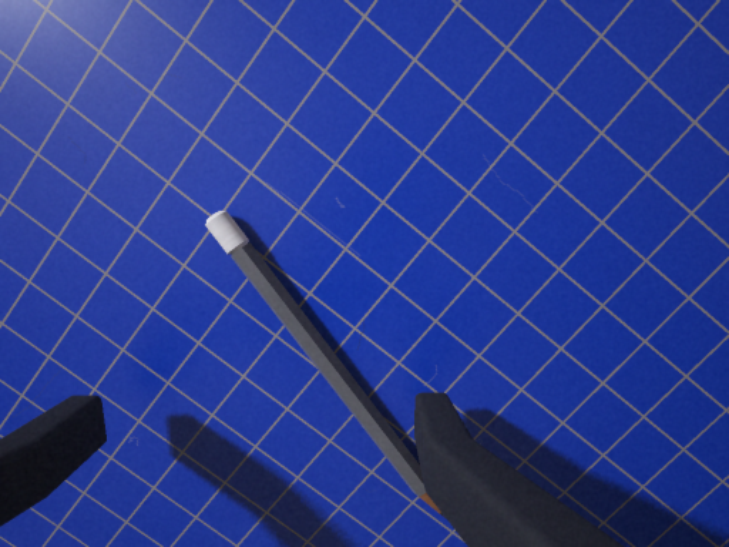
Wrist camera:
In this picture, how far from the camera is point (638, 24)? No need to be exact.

Its depth is about 4 in.

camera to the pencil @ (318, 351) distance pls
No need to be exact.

Roughly 5 in.

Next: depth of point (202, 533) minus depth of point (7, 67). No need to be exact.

1 in more distance.

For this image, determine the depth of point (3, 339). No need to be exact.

5 in or so.

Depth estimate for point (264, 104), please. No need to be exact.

Estimated at 5 in.

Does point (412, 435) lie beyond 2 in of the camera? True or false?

true

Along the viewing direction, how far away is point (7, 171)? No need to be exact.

That's 5 in.

